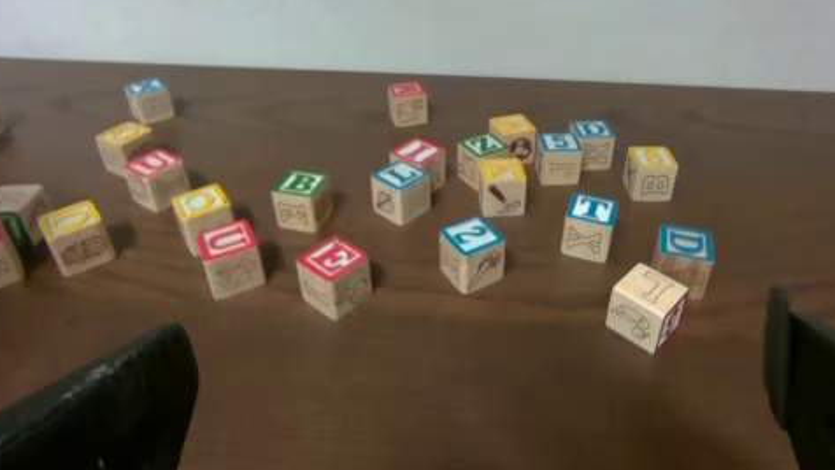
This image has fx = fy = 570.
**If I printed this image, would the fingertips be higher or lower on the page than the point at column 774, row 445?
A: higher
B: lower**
A

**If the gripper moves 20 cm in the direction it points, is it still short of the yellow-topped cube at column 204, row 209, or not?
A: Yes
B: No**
A

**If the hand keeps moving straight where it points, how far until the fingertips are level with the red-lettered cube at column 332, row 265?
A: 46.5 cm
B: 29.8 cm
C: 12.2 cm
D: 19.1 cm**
D

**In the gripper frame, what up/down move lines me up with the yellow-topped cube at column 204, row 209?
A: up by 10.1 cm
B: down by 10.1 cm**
B

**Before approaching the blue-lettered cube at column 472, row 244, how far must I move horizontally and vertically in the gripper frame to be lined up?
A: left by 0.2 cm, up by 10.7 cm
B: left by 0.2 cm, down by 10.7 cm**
B

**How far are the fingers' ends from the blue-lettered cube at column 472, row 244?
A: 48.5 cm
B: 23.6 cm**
B

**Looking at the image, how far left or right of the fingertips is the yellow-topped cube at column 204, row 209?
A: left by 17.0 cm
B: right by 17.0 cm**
A

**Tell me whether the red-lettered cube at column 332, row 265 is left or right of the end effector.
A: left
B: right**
A

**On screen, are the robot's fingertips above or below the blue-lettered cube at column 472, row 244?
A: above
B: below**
B

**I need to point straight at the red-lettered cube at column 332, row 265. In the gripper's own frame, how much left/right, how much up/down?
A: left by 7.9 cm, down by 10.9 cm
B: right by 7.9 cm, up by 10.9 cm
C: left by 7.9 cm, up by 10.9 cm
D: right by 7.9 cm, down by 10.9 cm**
A

